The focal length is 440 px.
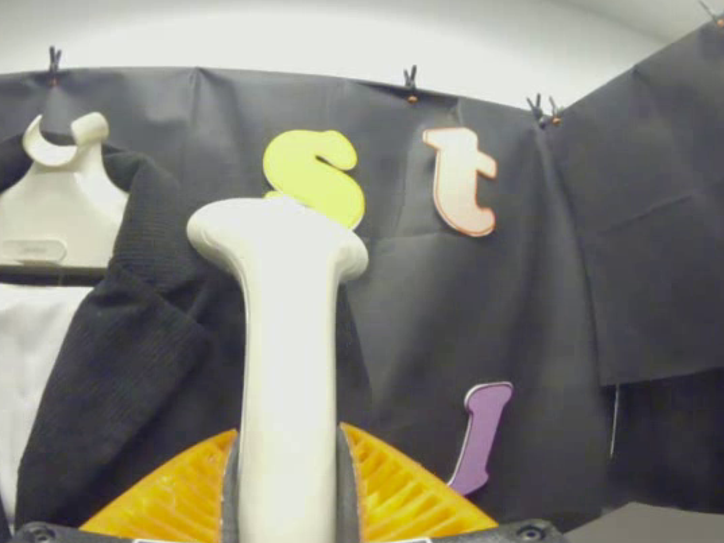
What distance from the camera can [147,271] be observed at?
236mm

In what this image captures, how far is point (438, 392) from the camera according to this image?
2.566ft

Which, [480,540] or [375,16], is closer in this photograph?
[480,540]

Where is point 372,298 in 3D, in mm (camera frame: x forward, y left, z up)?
(772, -20, -54)

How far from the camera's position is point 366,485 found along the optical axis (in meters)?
0.104

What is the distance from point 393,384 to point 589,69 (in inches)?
53.98

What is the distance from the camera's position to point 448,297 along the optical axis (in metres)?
0.824

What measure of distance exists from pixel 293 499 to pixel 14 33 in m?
1.605

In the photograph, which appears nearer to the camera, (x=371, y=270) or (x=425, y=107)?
(x=371, y=270)

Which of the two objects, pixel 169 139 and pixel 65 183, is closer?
pixel 65 183

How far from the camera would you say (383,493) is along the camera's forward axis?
0.100 m

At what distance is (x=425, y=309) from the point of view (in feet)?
2.615

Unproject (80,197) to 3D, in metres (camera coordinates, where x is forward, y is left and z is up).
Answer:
(0.259, 0.194, 0.060)

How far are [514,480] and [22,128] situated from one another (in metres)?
1.341

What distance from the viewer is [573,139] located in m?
0.936

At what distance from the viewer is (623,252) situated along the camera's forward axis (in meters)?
0.832

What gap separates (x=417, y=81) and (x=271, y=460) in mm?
1104
